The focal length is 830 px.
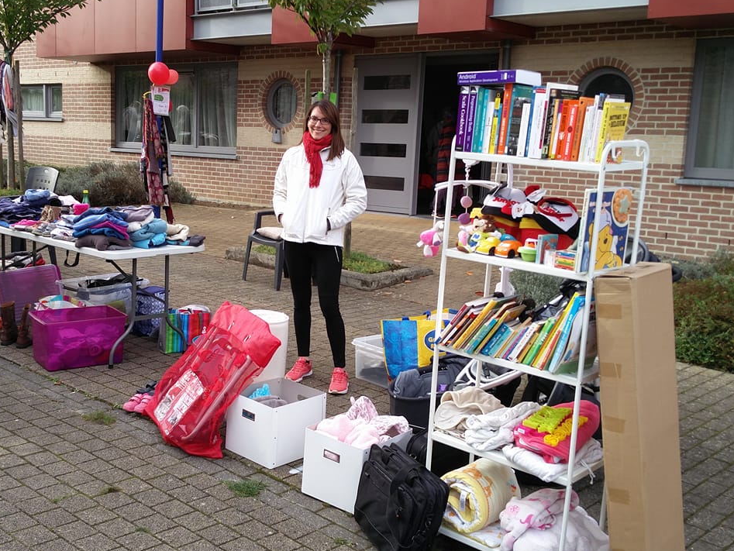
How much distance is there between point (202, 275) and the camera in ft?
30.8

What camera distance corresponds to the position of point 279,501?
163 inches

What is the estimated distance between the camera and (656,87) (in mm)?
10601

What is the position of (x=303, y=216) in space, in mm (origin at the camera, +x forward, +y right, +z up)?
(5349, -413, 382)

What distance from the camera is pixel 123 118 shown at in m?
17.6

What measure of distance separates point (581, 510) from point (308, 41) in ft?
34.4

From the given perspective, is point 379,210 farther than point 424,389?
Yes

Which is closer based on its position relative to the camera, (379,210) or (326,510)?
(326,510)

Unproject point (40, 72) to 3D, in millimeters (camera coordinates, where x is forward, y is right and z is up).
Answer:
(19022, -7733, 4815)

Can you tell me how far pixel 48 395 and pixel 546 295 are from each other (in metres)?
4.29

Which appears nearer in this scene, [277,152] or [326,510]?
[326,510]

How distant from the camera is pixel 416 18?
37.9 ft

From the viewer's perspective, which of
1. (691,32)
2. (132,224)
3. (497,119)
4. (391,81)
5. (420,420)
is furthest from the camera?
(391,81)

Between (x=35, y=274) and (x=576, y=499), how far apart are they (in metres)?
4.92

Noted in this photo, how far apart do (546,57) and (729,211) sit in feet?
10.5

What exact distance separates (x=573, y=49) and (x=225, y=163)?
702cm

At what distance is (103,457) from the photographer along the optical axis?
448cm

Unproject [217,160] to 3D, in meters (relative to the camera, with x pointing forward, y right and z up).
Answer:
(15.74, -2.88, 2.21)

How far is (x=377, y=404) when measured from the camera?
5.55 metres

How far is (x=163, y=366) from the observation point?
240 inches

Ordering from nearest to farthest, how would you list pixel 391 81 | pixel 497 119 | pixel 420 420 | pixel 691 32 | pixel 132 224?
pixel 497 119
pixel 420 420
pixel 132 224
pixel 691 32
pixel 391 81

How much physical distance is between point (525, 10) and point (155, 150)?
16.9 feet

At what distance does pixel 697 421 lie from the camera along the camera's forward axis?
5.59 meters
